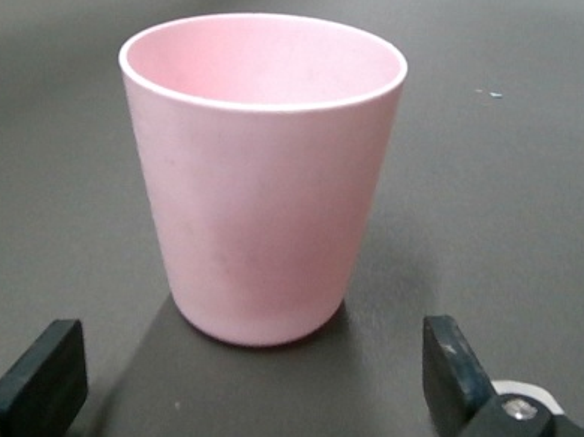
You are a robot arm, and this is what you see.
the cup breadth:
6.3 cm
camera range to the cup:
12.1 cm
